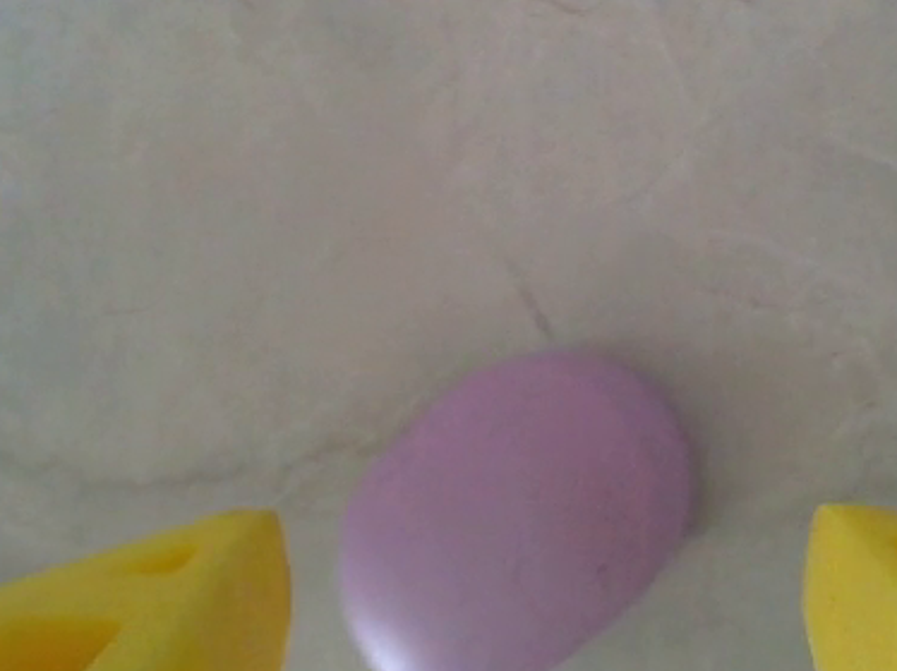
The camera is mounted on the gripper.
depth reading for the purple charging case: 5 inches
